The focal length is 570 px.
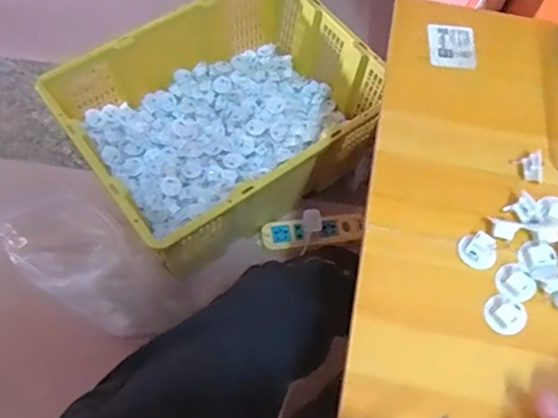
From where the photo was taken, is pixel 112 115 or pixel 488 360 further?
pixel 112 115

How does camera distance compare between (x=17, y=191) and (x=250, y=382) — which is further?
(x=17, y=191)

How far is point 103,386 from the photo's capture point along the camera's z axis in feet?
1.754

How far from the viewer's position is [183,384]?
19.94 inches

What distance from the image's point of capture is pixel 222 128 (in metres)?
0.996

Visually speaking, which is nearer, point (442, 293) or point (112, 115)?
point (442, 293)

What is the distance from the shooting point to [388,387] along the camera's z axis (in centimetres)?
43.9

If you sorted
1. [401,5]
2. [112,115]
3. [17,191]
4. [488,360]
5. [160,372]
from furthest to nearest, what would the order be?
[17,191]
[112,115]
[401,5]
[160,372]
[488,360]

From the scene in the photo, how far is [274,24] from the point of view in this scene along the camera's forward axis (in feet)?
3.581

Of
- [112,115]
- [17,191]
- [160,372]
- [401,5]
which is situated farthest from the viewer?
[17,191]

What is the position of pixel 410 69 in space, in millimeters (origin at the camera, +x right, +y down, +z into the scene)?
(136, -144, 584)

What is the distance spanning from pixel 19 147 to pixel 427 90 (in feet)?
2.711

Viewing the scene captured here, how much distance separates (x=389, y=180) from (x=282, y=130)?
0.511m

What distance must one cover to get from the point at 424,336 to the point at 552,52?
1.170 ft

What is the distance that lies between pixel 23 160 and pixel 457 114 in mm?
836

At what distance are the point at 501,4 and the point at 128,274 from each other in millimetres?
655

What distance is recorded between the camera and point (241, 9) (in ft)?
3.360

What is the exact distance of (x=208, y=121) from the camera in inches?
39.26

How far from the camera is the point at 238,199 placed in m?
0.791

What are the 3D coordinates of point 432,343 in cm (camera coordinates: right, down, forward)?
(12.4, 10.9, 45.9)

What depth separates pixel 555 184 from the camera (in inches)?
20.73

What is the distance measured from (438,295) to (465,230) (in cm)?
6.6

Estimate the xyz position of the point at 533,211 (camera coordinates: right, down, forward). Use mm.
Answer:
(222, 2, 493)
